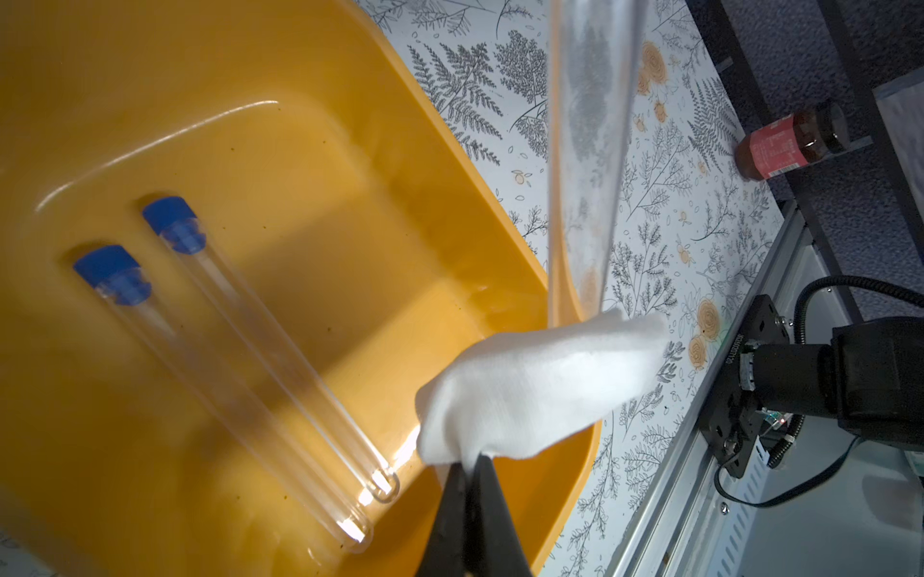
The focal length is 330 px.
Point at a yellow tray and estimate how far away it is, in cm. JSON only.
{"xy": [261, 109], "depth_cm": 16.1}
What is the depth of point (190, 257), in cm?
13.8
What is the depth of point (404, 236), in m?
0.19
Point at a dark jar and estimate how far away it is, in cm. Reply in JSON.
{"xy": [803, 137], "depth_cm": 35.3}
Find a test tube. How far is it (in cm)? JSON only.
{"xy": [168, 213], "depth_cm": 13.0}
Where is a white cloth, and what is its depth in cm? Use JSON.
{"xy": [527, 387], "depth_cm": 9.1}
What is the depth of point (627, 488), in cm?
24.7
